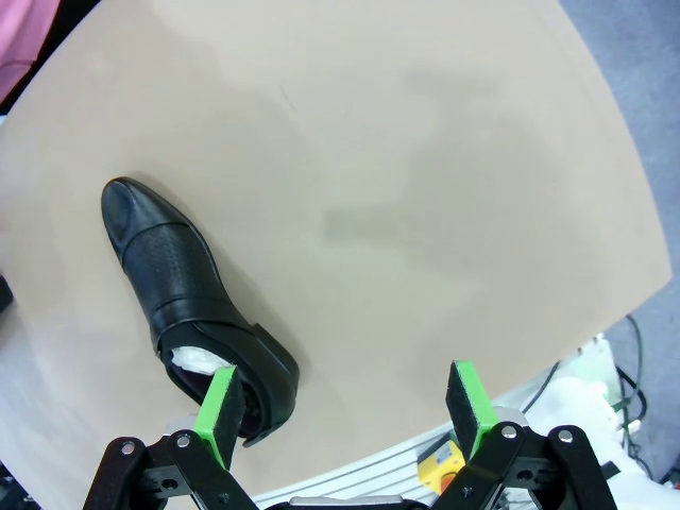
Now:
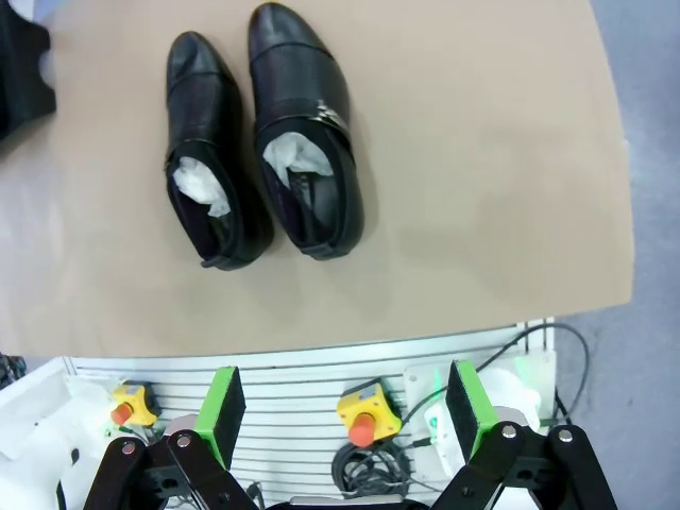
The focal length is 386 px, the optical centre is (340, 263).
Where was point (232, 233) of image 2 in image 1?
[261, 400]
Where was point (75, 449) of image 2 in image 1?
out of view
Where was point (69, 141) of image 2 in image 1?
[41, 329]
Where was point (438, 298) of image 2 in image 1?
[491, 361]
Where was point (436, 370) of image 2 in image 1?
[500, 405]
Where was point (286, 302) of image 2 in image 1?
[338, 422]
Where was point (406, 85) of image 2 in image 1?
[380, 157]
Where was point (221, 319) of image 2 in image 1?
[277, 456]
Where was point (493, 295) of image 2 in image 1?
[544, 336]
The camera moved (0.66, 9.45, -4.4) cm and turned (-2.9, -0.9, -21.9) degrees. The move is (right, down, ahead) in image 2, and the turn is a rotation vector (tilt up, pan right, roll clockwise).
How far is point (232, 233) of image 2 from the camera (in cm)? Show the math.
In image 1: (261, 400)
Lens distortion: too large to triangulate
Estimated depth ~ 34.1 cm
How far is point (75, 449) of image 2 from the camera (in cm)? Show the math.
In image 1: out of view, so can't triangulate
Estimated depth ~ 59.7 cm
